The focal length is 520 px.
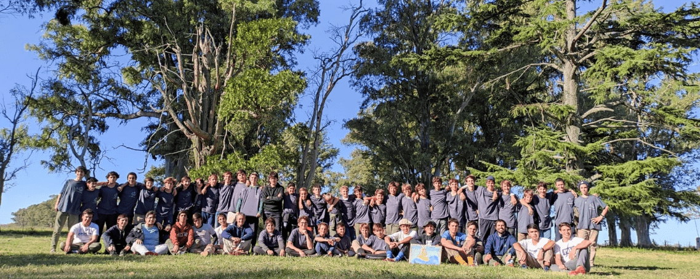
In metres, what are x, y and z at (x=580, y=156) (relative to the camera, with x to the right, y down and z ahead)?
(7.03, 0.53, 15.79)

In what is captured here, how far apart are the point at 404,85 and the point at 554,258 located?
19530mm

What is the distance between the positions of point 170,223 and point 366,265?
485 centimetres

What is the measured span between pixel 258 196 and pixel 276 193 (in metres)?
0.41

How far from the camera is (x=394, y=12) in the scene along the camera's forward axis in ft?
89.5

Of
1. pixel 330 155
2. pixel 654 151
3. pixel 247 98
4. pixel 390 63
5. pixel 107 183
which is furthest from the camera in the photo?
pixel 330 155

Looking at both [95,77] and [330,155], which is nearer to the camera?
[95,77]

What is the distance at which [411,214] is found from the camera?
10.8 metres

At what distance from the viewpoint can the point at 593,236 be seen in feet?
32.9

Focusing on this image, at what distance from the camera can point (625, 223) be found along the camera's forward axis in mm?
32688

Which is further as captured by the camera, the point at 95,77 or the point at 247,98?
the point at 95,77

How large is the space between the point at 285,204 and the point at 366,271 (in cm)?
397

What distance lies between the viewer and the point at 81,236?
9.69 metres

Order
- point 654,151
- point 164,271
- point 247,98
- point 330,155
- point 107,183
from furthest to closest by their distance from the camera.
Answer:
point 330,155, point 654,151, point 247,98, point 107,183, point 164,271

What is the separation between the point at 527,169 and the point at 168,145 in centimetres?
1728

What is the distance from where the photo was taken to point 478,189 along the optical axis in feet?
34.8

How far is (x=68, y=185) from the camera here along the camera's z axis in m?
10.3

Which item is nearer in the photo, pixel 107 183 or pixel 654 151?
pixel 107 183

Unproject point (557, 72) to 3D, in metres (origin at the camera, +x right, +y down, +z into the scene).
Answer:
(8.09, -2.59, 20.16)

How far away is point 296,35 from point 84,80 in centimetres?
1081

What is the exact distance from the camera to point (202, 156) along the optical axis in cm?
2117

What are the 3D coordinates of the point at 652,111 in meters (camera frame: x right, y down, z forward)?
(9.00, -0.82, 15.37)

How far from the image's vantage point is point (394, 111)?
27750 millimetres
